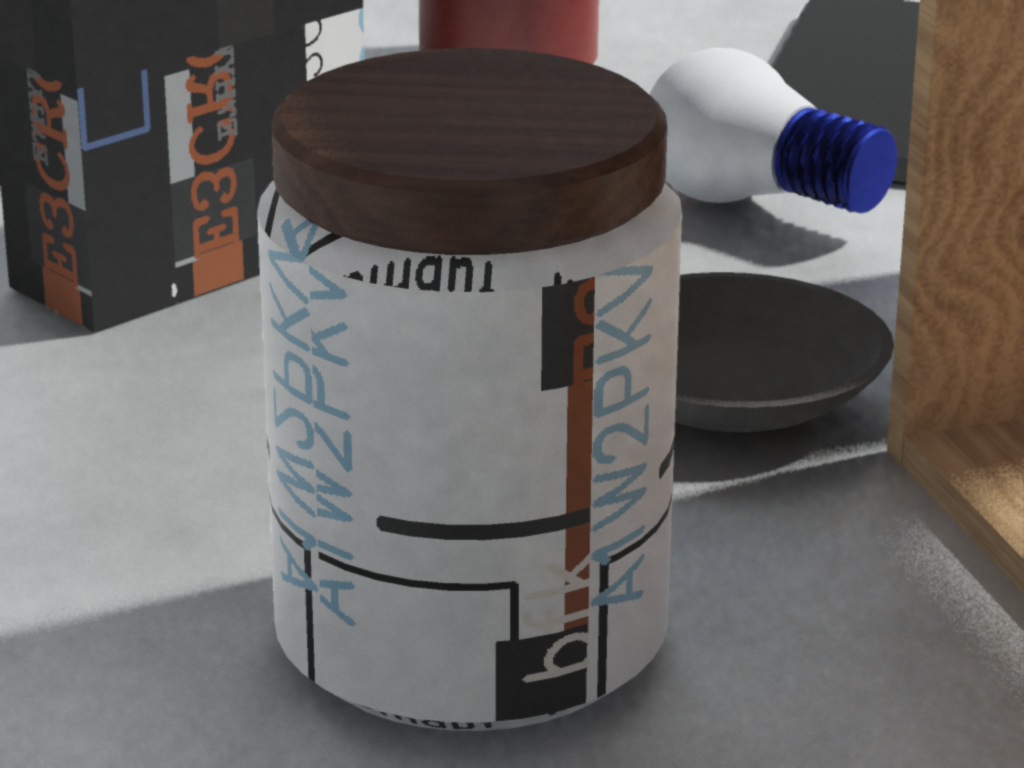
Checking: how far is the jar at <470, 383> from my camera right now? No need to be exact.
50 cm.

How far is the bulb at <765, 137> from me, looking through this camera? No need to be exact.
76 cm.

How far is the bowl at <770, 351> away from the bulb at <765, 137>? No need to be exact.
9 cm.

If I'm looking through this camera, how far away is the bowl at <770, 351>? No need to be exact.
69 cm.

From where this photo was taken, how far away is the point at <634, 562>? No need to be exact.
54 cm.

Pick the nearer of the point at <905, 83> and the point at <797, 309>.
The point at <797, 309>.

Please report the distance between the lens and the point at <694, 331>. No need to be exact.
70 cm.

